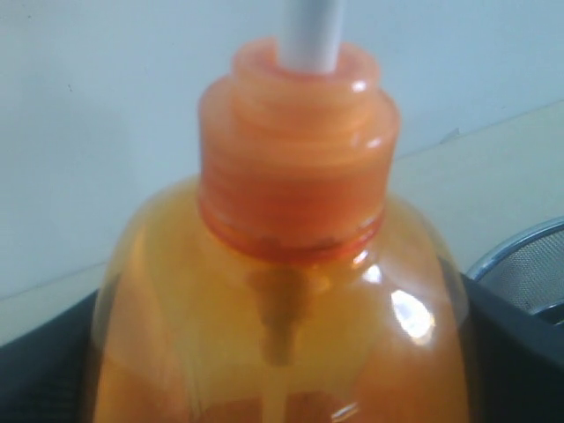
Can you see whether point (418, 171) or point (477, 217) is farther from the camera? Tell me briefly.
Farther: point (418, 171)
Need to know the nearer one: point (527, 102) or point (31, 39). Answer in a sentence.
That would be point (31, 39).
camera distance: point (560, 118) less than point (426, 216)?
nope
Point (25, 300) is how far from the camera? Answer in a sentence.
Point (25, 300) sits about 0.433 m away.
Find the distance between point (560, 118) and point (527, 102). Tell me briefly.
About 0.035 m, straight-line.
